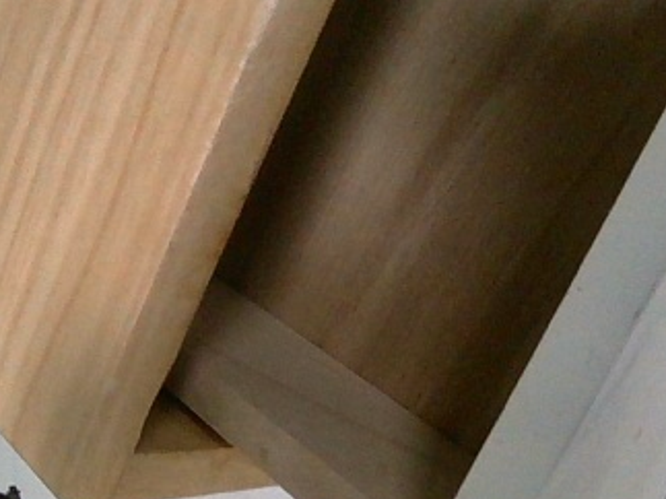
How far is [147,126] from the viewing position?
0.419 ft

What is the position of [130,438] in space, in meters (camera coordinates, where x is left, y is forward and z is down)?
(0.034, 0.133, 0.031)

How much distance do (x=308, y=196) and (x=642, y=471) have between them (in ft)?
0.342

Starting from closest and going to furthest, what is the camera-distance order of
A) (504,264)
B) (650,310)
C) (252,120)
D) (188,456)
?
(650,310), (252,120), (188,456), (504,264)

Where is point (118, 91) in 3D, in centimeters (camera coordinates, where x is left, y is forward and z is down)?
(3.5, 13.3, -2.5)

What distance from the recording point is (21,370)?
0.140 m

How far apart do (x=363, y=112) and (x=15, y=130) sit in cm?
8.4

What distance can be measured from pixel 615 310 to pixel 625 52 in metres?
0.090

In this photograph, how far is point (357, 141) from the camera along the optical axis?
0.658 feet

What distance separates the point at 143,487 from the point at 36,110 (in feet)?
0.231

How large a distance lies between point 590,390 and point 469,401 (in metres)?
0.084

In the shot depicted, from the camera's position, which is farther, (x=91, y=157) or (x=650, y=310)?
(x=91, y=157)

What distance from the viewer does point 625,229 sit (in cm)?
9.4

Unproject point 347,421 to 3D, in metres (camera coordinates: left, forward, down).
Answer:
(-0.003, 0.161, 0.034)

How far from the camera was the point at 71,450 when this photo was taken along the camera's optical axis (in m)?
0.129

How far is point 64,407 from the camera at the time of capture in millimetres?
132

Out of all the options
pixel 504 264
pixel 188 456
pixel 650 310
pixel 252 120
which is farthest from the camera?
pixel 504 264

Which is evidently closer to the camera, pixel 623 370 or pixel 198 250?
pixel 623 370

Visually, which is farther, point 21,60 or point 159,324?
point 21,60

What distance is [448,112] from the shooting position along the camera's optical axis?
0.189m

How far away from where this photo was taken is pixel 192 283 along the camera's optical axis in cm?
12.6

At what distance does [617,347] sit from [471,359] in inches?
3.38

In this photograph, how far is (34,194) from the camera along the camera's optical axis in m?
0.144
